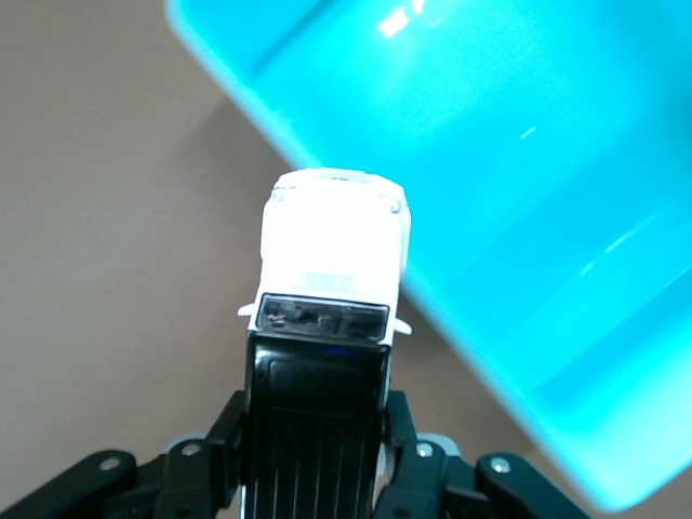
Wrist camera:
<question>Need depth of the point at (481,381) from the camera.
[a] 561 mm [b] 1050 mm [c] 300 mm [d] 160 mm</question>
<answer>c</answer>
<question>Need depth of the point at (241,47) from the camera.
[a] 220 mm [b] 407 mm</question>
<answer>a</answer>
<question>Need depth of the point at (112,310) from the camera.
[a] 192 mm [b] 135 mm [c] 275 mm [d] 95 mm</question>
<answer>c</answer>
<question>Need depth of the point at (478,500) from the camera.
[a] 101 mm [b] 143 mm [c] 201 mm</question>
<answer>a</answer>
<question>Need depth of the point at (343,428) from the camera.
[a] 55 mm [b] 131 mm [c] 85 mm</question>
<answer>b</answer>
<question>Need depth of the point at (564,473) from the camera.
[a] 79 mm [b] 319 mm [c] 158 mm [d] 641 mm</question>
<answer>b</answer>
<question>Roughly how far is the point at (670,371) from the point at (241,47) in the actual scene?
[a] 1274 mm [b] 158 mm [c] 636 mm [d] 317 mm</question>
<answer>d</answer>
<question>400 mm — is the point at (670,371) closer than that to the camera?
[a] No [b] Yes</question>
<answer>b</answer>
